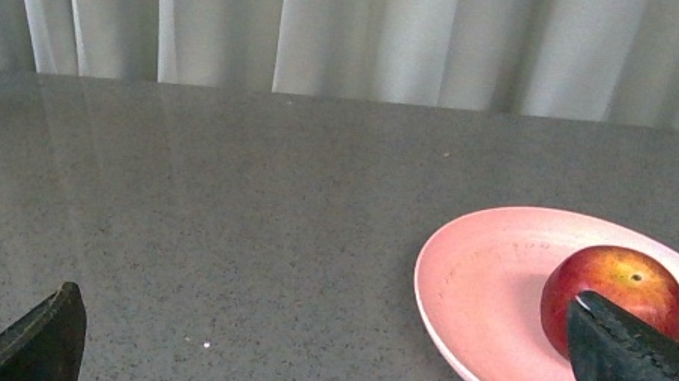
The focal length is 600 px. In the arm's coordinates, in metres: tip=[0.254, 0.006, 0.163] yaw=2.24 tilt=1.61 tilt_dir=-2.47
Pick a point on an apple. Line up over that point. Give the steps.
Apple: pixel (624, 275)
Spot straight below the gripper: below the image
Error right in the image ≈ 0.216 m
Error up in the image ≈ 0.213 m
Image right, in the arm's axes = (cos(yaw), sin(yaw)) = (cos(2.24), sin(2.24)) = (-0.620, 0.784)
Image up, in the arm's axes = (-sin(yaw), cos(yaw)) = (-0.784, -0.620)
Move = error right × image right + error up × image up = 0.216 × (-0.620, 0.784) + 0.213 × (-0.784, -0.620) = (-0.301, 0.037) m
New position = tip + move = (0.254, 0.006) + (-0.301, 0.037) = (-0.047, 0.043) m
Length of the move = √((-0.301)² + 0.037²) = 0.303 m
Lined up before the move (within 0.02 m)? 0.303 ≥ 0.02, so no
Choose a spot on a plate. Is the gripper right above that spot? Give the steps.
Plate: pixel (484, 267)
Spot straight below the gripper: below the image
Error right in the image ≈ 0.172 m
Error up in the image ≈ 0.306 m
Image right, in the arm's axes = (cos(yaw), sin(yaw)) = (cos(2.24), sin(2.24)) = (-0.620, 0.784)
Image up, in the arm's axes = (-sin(yaw), cos(yaw)) = (-0.784, -0.620)
Move = error right × image right + error up × image up = 0.172 × (-0.620, 0.784) + 0.306 × (-0.784, -0.620) = (-0.347, -0.055) m
New position = tip + move = (0.254, 0.006) + (-0.347, -0.055) = (-0.093, -0.049) m
Length of the move = √((-0.347)² + (-0.055)²) = 0.351 m
Lined up (within 0.02 m)? 0.351 ≥ 0.02, so no
